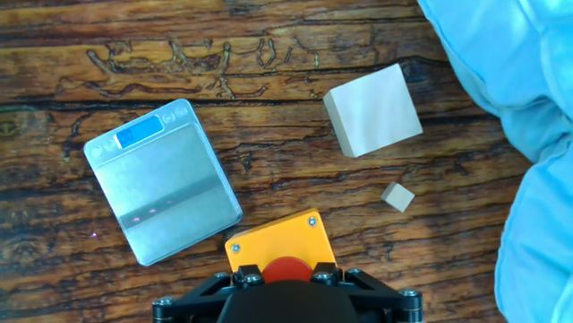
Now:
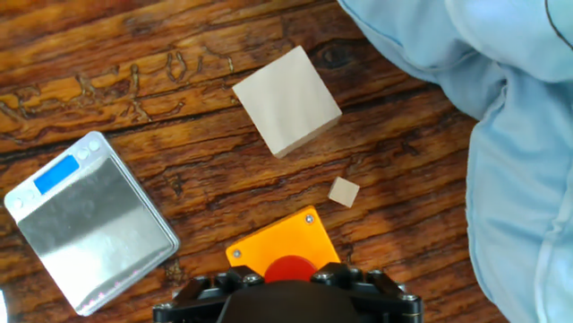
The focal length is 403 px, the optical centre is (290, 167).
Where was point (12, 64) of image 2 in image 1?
[107, 16]
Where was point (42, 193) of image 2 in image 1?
[122, 146]
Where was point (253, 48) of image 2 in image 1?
[340, 50]
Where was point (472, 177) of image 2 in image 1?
[516, 207]
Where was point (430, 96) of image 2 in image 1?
[487, 125]
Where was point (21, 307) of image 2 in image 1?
[81, 247]
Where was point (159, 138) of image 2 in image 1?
[239, 116]
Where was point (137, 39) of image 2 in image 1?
[234, 19]
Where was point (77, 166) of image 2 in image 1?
[160, 128]
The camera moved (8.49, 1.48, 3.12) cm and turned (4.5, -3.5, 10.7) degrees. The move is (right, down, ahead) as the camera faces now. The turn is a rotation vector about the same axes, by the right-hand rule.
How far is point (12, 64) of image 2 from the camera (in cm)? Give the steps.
Same point in image 1: (107, 16)
Lens distortion: small
Corrected for the turn = (107, 16) rotated by (-4.5, 3.5, -10.7) degrees = (119, 87)
Shift in x = 119 − 12 = 107 px
Pixels from centre = 119 − 290 = -171 px
Depth = (focal length × move right − pixels from centre × move ahead) ÷ shift = (403 × 8.49 − (-171) × 3.12) ÷ 107 = (3421.47 − (-533.52)) ÷ 107 = 3954.99 ÷ 107 = 37.0 cm
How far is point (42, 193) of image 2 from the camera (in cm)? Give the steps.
Same point in image 1: (122, 146)
Lens distortion: small
Corrected for the turn = (122, 146) rotated by (-4.5, 3.5, -10.7) degrees = (152, 206)
Shift in x = 152 − 42 = 110 px
Pixels from centre = 152 − 290 = -138 px
Depth = (focal length × move right − pixels from centre × move ahead) ÷ shift = (403 × 8.49 − (-138) × 3.12) ÷ 110 = (3421.47 − (-430.56)) ÷ 110 = 3852.03 ÷ 110 = 35.0 cm
